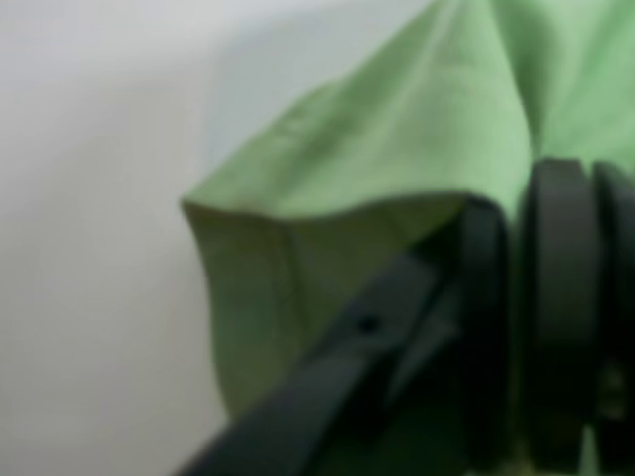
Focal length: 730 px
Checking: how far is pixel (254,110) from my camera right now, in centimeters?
About 18.3 centimeters.
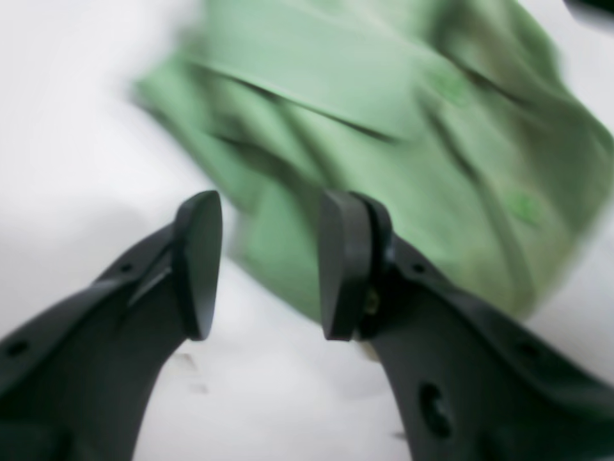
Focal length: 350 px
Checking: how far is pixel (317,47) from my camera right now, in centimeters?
About 19.8 centimeters.
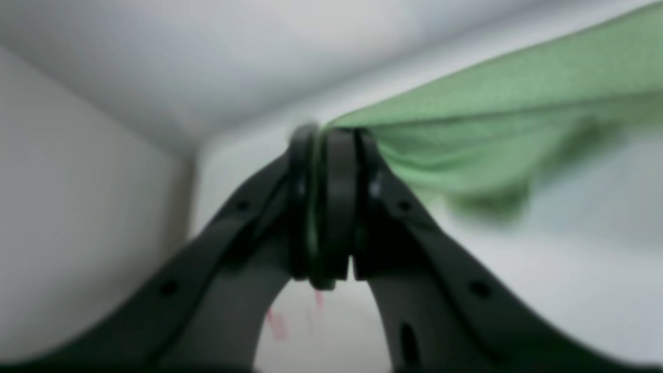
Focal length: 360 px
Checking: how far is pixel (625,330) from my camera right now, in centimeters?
About 28.9 centimeters.
